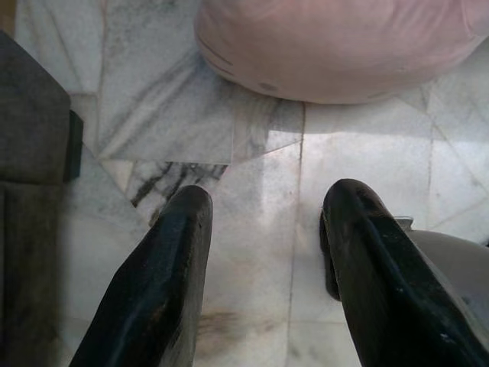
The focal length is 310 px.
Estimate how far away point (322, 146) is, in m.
0.636
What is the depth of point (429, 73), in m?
0.458
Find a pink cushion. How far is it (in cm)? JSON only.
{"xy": [319, 51], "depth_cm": 40.0}
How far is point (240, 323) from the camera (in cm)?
63.1
